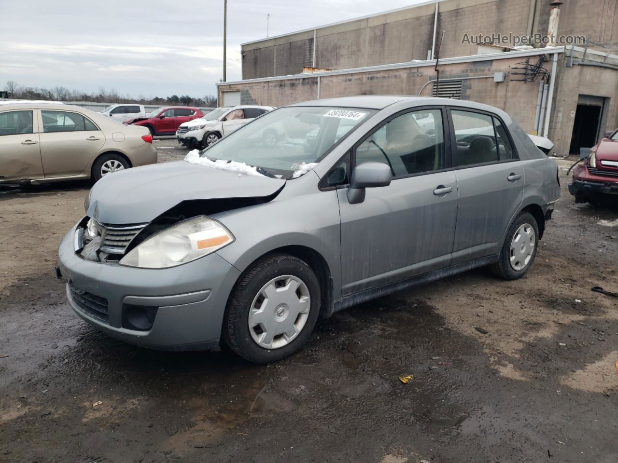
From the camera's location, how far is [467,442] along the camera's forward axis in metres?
2.62

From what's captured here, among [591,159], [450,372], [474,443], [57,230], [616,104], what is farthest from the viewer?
[616,104]

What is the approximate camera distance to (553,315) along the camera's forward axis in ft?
14.1

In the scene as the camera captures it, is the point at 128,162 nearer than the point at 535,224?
No

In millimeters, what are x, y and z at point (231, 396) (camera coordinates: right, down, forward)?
(-440, 939, 2949)

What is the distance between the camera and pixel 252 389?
9.93 ft

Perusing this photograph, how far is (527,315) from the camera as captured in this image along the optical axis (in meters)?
4.27

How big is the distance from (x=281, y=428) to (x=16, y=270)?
11.9 ft

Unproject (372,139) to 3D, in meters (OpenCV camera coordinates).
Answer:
(0.45, -0.66, 3.72)

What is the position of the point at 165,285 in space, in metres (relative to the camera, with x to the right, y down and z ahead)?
(-0.78, 0.30, 2.82)

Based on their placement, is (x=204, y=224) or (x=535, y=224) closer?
(x=204, y=224)

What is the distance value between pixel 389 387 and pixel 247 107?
17476 millimetres

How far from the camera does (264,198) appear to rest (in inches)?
127

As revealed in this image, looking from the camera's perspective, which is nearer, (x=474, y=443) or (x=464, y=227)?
(x=474, y=443)

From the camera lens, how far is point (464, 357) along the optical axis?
3.51 metres

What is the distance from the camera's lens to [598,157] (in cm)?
850

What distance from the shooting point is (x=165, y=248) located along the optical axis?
296cm

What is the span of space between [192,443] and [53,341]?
5.35 ft

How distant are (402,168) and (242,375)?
75.1 inches

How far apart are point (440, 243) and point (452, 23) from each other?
34.7 m

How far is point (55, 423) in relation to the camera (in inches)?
105

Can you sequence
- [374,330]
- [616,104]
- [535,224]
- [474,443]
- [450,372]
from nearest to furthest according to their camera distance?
1. [474,443]
2. [450,372]
3. [374,330]
4. [535,224]
5. [616,104]

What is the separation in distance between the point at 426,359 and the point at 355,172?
4.37 ft
